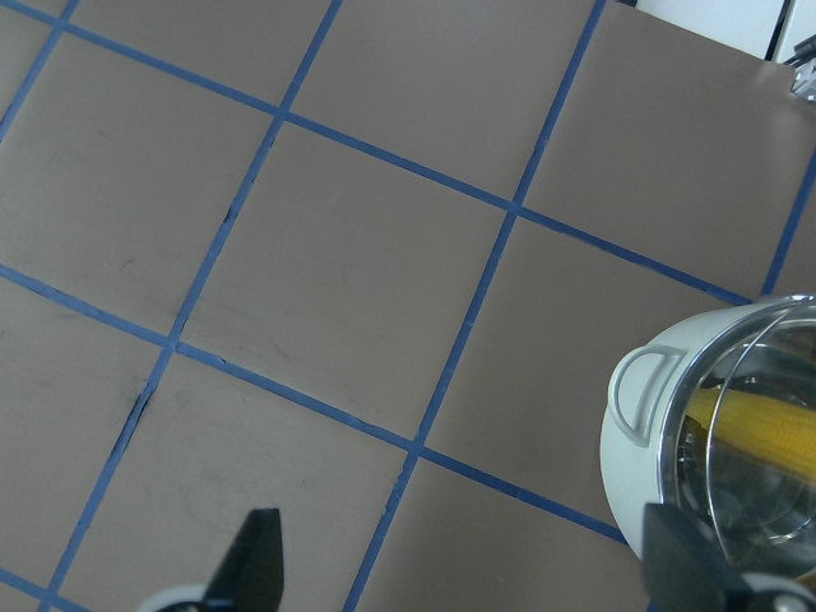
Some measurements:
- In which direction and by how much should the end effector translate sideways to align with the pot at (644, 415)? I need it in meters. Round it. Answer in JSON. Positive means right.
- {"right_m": 0.15}
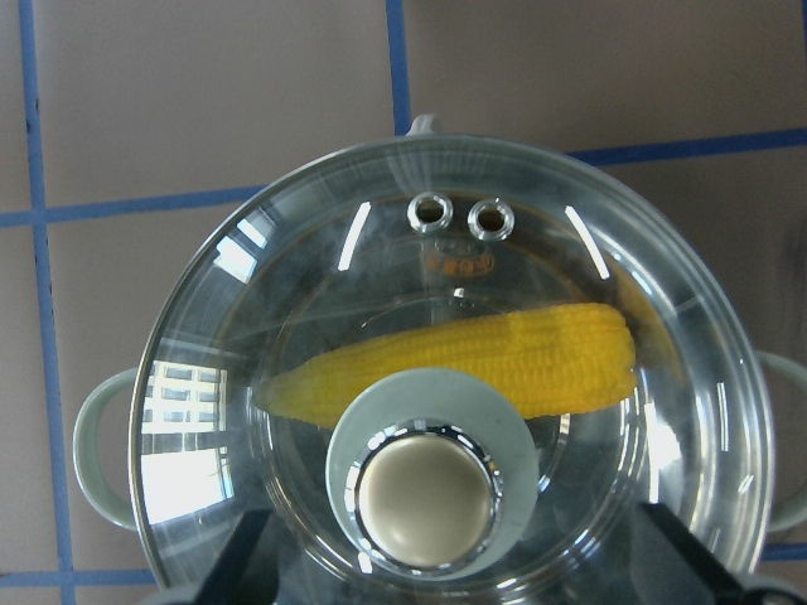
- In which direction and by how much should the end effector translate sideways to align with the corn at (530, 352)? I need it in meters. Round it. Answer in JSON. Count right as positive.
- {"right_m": 0.04}
